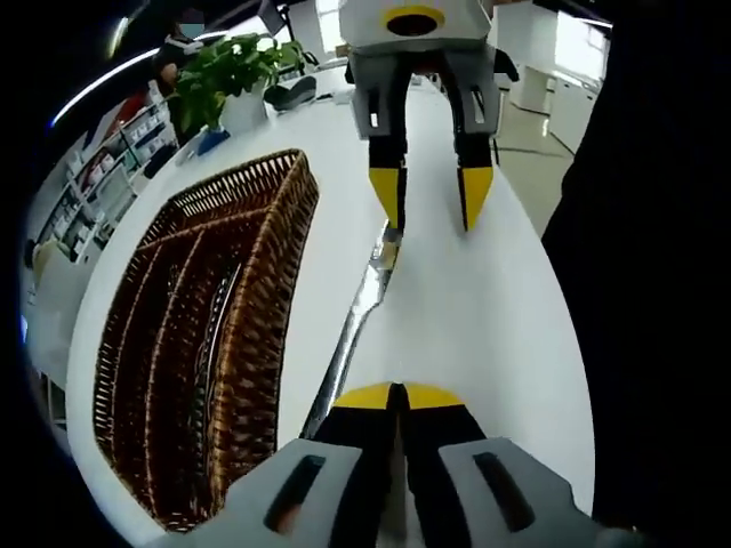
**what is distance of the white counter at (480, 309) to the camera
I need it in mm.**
about 150 millimetres

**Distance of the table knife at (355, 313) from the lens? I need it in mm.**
about 159 millimetres

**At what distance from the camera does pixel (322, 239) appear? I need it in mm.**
about 200 millimetres

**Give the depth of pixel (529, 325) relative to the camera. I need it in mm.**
about 139 millimetres

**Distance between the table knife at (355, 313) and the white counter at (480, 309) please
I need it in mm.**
about 83 millimetres

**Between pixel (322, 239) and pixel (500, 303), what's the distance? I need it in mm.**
about 151 millimetres

